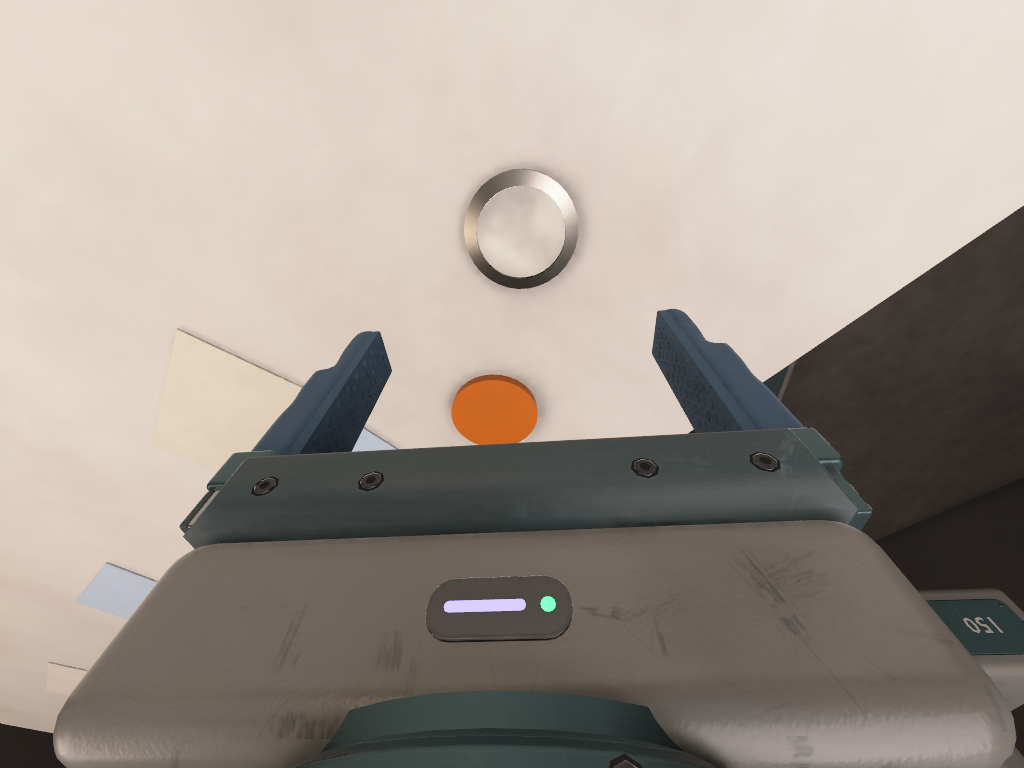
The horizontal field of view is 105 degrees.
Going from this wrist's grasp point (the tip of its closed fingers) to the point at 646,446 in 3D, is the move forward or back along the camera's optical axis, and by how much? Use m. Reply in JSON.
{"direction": "back", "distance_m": 0.088}

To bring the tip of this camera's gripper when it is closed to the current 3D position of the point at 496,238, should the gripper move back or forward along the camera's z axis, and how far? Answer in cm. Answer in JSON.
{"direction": "forward", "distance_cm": 14.8}

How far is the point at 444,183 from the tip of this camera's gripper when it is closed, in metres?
0.195

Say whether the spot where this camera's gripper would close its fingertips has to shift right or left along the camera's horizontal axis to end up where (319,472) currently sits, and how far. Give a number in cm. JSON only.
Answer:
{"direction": "left", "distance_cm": 4.0}

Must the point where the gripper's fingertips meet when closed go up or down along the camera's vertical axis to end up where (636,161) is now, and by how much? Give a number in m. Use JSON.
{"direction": "up", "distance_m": 0.144}

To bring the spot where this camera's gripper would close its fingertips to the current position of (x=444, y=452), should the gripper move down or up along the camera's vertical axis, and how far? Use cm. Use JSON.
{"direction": "down", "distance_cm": 3.1}

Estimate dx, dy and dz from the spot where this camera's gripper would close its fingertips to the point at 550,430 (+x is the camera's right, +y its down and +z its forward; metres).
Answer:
(0.040, 0.069, 0.269)

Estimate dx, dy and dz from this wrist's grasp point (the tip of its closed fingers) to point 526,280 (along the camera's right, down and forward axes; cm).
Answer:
(1.0, -6.9, 16.5)

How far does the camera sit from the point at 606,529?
0.202ft

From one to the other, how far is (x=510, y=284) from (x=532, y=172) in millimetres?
85

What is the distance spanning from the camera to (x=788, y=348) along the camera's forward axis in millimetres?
370

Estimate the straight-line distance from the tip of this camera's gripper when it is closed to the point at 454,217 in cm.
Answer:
19.0

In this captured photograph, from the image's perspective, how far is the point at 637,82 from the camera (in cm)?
25.9

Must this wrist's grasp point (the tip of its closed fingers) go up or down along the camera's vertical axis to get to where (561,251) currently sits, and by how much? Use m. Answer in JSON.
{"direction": "up", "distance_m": 0.089}

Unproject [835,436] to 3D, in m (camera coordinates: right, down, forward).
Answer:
(1.159, 0.188, 1.404)

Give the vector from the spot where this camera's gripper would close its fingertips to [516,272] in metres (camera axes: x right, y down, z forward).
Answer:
(0.001, -0.075, 0.163)

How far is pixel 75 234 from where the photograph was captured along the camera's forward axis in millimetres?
320

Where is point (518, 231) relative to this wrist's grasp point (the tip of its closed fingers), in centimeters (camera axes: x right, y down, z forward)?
(0.3, -10.2, 14.5)

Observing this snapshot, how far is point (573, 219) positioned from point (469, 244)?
8.3cm

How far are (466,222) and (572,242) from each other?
3.33 inches
